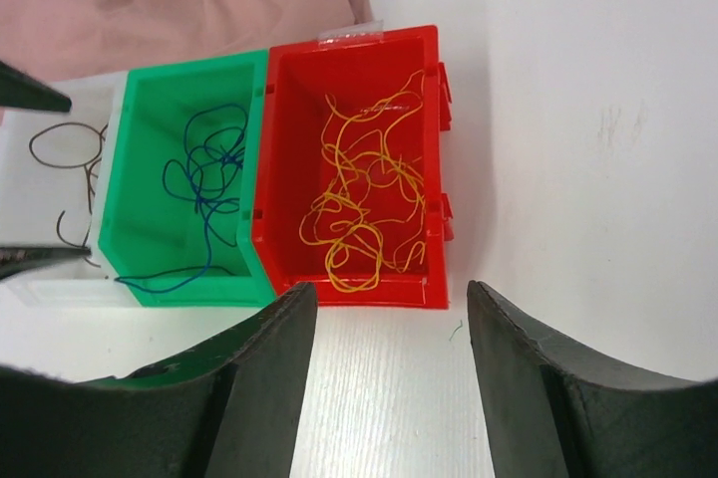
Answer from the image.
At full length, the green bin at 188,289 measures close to 0.182 m.
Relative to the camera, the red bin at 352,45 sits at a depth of 0.288 m.
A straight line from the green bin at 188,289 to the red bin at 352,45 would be 0.211 m long.
